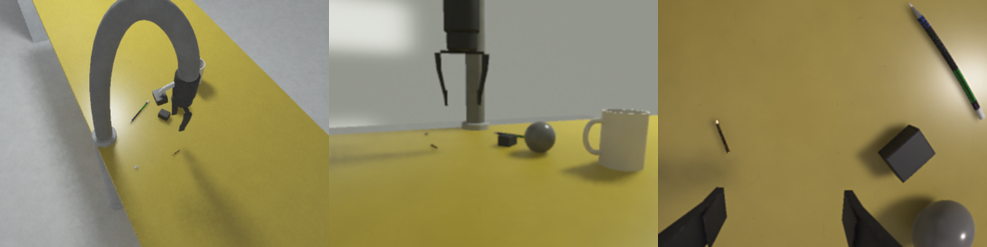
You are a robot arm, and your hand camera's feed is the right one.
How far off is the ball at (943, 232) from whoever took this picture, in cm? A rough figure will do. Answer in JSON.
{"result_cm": 20}
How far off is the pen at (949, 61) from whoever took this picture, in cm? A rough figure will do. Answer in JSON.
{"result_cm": 23}
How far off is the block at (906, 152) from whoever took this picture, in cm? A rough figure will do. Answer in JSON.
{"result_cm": 22}
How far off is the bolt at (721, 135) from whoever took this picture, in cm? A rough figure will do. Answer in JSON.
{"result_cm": 22}
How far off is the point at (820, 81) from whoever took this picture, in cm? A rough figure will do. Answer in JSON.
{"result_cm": 23}
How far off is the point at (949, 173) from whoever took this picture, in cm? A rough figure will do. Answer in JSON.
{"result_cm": 25}
